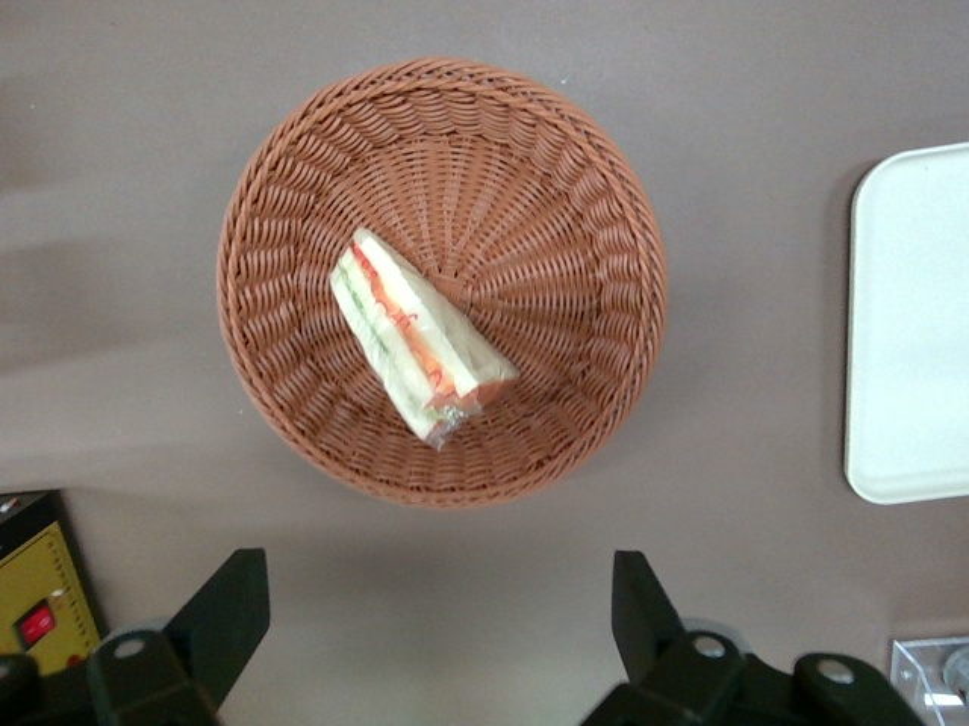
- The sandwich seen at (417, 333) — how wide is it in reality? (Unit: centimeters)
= 6
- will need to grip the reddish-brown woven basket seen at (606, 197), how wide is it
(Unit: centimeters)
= 29
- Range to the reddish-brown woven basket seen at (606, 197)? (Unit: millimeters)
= 368
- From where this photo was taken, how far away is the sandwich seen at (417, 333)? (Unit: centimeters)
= 34
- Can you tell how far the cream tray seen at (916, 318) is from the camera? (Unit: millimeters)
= 429
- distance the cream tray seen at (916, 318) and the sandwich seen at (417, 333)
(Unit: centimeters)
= 37
